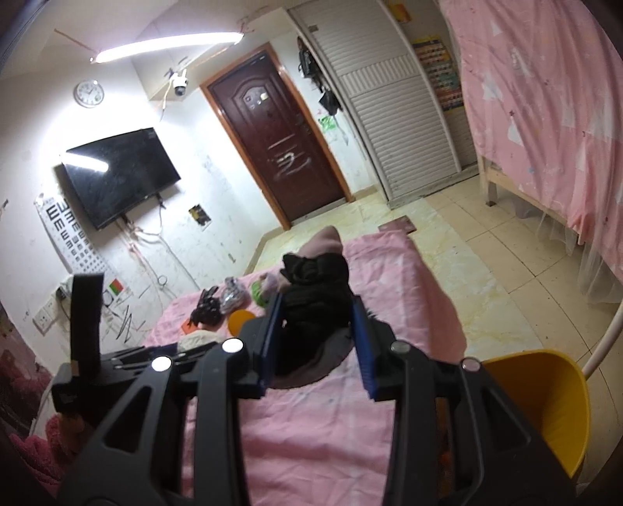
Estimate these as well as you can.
pixel (469, 287) compared to pixel (181, 63), nearer:
pixel (469, 287)
pixel (255, 350) compared to pixel (142, 177), nearer:
pixel (255, 350)
pixel (145, 146) compared to pixel (299, 147), nearer:
pixel (145, 146)
pixel (150, 255) depth (from camera):
1.27 m
Distance (pixel (142, 177), pixel (469, 287)):
2.11 m
